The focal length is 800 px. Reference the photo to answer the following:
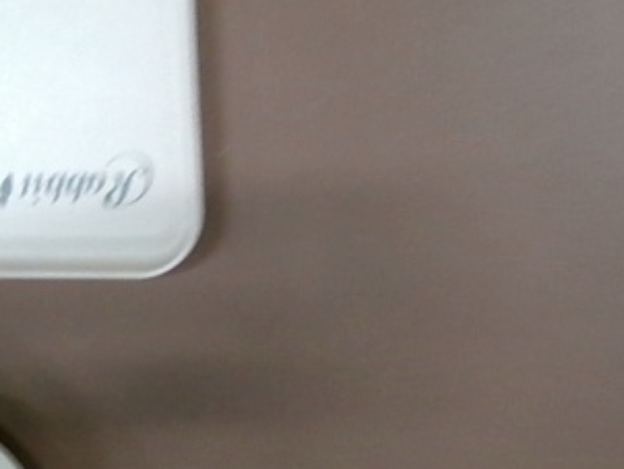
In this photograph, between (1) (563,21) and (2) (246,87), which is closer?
(1) (563,21)

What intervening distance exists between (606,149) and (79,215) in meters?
0.261

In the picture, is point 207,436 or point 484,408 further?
point 207,436

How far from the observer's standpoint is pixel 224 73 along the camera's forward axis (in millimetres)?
396

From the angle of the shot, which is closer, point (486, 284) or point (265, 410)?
point (486, 284)

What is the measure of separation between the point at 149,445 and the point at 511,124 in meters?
0.251

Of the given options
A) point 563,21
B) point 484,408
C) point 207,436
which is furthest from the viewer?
point 207,436

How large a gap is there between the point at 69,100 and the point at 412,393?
228 millimetres

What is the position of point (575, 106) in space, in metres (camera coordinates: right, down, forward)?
(0.120, -0.058, 0.369)

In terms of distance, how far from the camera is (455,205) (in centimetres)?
38.4

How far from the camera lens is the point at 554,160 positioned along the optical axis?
37.3 centimetres

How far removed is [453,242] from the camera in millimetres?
387

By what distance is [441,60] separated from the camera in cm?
37.7

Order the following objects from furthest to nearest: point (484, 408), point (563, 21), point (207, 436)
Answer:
point (207, 436)
point (484, 408)
point (563, 21)

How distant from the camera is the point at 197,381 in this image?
0.419 metres

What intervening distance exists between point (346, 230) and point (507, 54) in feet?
0.364

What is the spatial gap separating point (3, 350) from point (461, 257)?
25.4cm

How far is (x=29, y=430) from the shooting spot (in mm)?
440

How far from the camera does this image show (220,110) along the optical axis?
39.9 cm

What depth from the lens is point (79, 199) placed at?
41.3 centimetres

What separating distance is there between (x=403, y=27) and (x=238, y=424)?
0.217 metres

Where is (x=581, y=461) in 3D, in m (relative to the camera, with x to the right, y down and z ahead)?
(0.133, 0.112, 0.388)

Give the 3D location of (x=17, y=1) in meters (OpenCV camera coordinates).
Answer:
(-0.148, -0.117, 0.406)
